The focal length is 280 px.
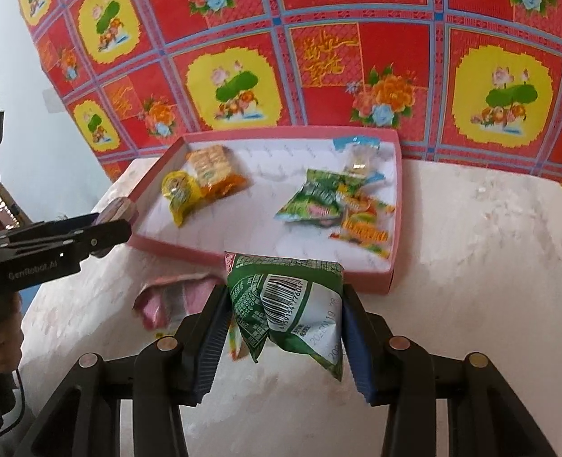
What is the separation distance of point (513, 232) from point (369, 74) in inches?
7.84

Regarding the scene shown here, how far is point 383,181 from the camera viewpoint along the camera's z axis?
0.826 ft

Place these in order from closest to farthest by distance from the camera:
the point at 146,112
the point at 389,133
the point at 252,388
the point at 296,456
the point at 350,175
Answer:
the point at 296,456 < the point at 252,388 < the point at 350,175 < the point at 389,133 < the point at 146,112

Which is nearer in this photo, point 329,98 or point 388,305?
point 388,305

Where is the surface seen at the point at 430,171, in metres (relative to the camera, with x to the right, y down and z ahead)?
(0.156, -0.059, 0.254)

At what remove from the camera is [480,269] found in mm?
174

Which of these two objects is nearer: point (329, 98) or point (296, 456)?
point (296, 456)

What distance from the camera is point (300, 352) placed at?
100mm

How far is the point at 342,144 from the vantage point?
0.870ft

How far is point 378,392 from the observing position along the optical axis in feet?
0.206

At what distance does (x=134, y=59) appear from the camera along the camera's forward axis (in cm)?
27.0

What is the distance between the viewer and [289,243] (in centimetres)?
23.5

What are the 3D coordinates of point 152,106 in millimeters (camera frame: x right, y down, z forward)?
(-180, -168, 329)

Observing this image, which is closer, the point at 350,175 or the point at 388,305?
the point at 388,305

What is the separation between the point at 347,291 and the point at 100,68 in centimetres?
42.4

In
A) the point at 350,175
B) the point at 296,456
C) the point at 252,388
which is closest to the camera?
the point at 296,456

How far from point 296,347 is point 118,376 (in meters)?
0.066

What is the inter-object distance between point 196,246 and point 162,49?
23.6cm

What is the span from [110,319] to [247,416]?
0.532 ft

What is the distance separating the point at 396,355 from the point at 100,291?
0.289 m

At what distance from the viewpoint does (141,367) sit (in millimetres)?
65

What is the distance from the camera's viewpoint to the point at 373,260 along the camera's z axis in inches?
8.07

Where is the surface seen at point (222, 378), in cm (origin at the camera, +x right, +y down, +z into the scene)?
(-4.1, 10.6, 17.1)
